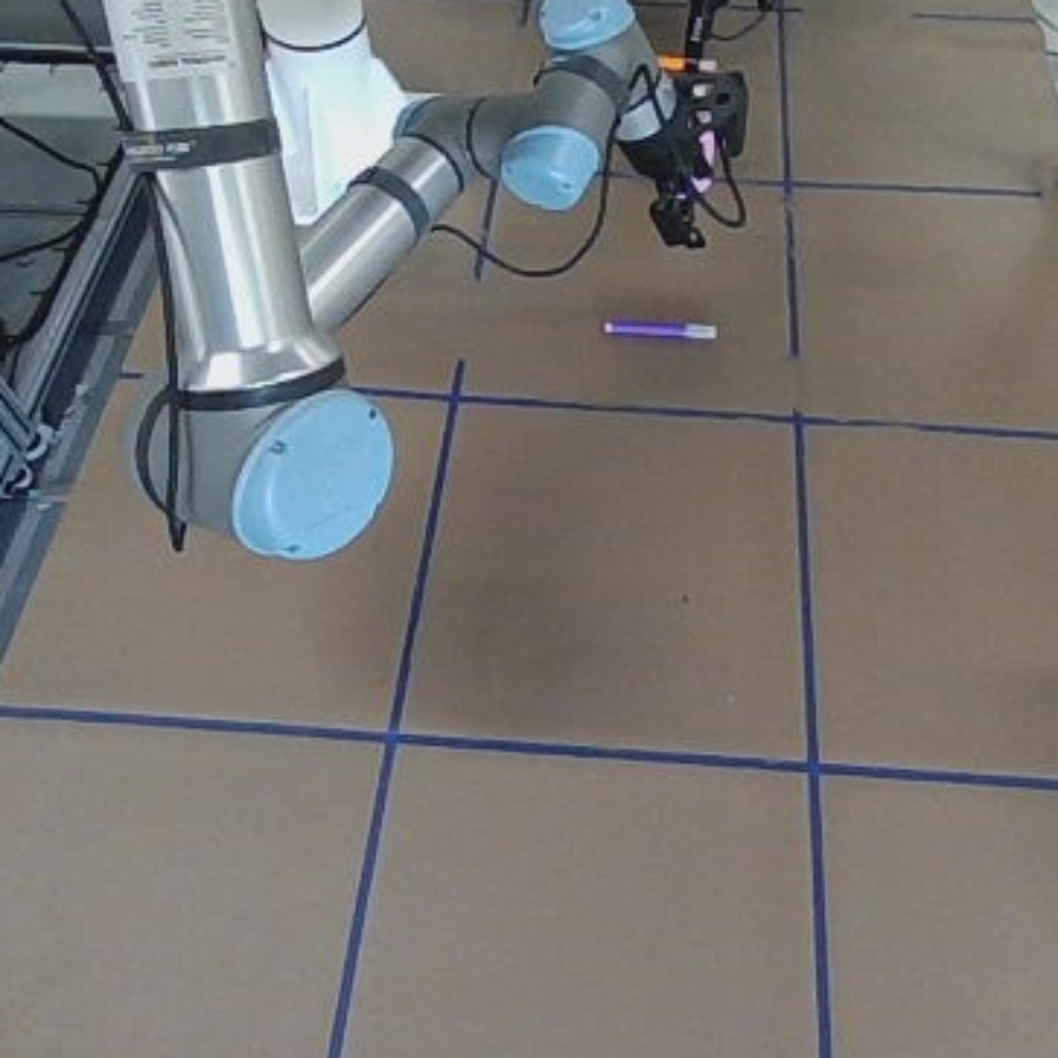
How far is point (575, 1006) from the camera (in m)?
0.893
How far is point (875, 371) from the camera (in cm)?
128.1
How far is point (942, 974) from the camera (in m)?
0.908
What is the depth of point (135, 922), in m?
0.932
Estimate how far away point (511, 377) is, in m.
1.271
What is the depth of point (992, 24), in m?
1.668
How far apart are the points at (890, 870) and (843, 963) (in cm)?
9.2
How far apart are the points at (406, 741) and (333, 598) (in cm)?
17.5
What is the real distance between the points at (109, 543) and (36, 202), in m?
1.676
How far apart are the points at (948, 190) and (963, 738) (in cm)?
76.9
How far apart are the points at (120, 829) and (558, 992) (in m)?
0.424
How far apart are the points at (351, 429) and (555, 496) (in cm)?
48.7
